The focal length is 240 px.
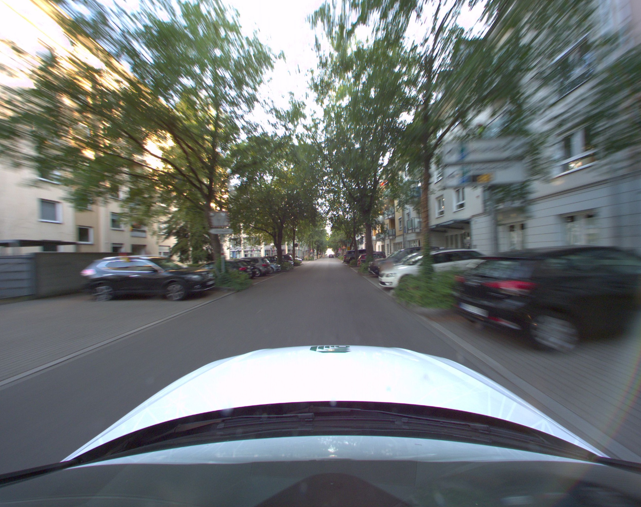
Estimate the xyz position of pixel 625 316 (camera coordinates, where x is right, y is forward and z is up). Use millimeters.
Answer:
(4496, 3461, -923)

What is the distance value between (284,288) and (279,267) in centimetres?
1127

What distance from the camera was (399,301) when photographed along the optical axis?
7.18m

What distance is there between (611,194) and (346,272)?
15.0 meters

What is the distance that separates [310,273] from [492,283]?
16583mm

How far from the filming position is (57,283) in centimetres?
1023

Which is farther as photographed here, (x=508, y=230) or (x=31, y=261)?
(x=508, y=230)

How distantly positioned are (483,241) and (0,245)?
85.9 feet

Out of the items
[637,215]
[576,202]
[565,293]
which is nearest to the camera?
[565,293]

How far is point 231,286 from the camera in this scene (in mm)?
11301

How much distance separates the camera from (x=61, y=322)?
6368 mm

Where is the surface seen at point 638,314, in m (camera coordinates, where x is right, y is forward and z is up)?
(4.71, 3.47, -0.89)

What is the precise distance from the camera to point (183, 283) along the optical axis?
9.28 meters

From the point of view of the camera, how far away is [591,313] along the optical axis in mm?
3431

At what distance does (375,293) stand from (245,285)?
6617 mm

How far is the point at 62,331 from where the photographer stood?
5.61 meters

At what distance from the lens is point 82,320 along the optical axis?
6.39 m

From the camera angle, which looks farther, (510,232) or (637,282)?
(510,232)

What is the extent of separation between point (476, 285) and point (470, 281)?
0.13 m

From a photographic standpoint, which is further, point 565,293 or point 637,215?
point 637,215

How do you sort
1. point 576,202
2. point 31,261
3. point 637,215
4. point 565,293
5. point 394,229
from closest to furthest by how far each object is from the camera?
point 565,293 → point 637,215 → point 576,202 → point 31,261 → point 394,229

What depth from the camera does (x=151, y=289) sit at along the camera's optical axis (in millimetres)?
9170

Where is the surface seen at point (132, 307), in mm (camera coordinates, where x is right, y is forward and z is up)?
(-6165, 8178, -1744)
